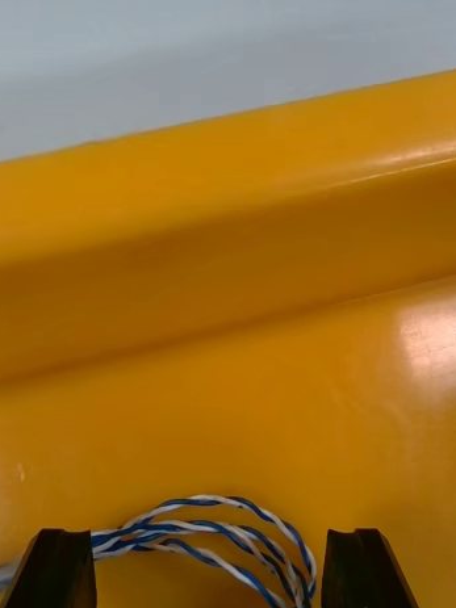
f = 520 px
Input: Could you estimate how far pixel (279,82) is from the camera? Tell me briefly.
Output: 16.1 cm from the camera.
Input: What's the range from the camera to pixel (129,410)? Tell me briefly.
Output: Roughly 12.7 cm from the viewpoint.
Input: From this vantage point, how far off is pixel (375,491)? Tell me briefly.
Output: 12.5 cm or so.
Input: how far away is pixel (109,30) from the camera in this shot
Answer in a sentence.
Output: Its depth is about 16.2 cm.
Input: Ranking pixel (304,448) and pixel (355,33) by distance from the camera, which comes out farther? Answer in a sentence.
Output: That's pixel (355,33).
Input: Guess how far pixel (243,68) is from the lens. Answer in a sentence.
Output: The camera is 16.1 cm from pixel (243,68).
